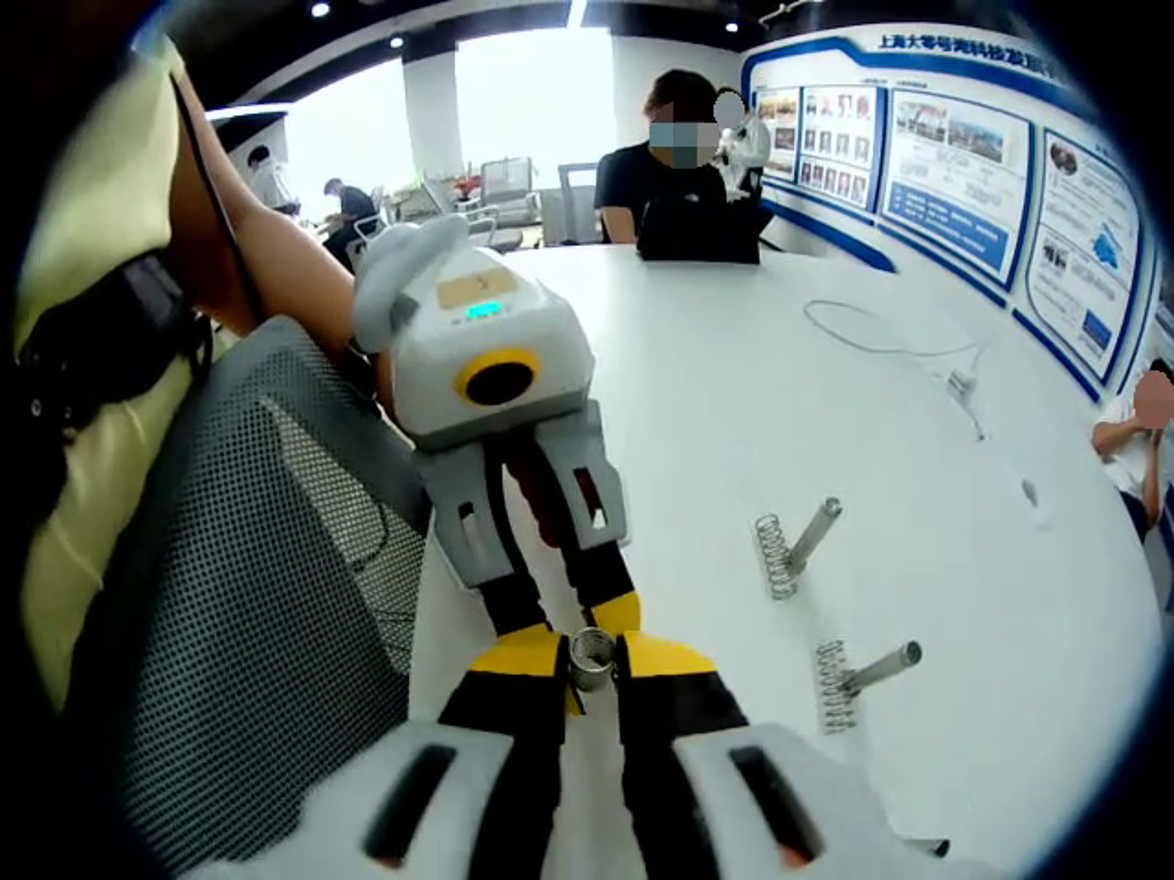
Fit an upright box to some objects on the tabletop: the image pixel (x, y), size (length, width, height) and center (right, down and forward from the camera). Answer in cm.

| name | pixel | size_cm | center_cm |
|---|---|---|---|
| metal rod | [828, 512] | [1.3, 1.0, 5.8] | [12.1, 5.4, 18.0] |

